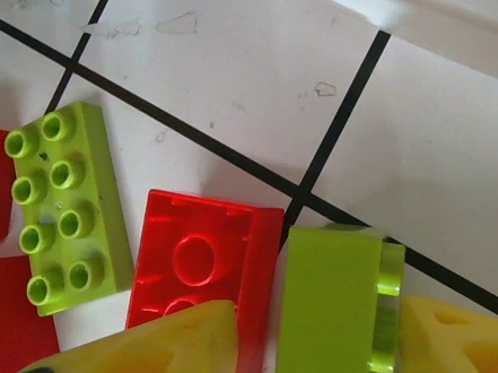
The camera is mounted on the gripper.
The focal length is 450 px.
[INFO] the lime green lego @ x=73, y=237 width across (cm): 3.2
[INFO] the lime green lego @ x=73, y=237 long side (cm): 6.0
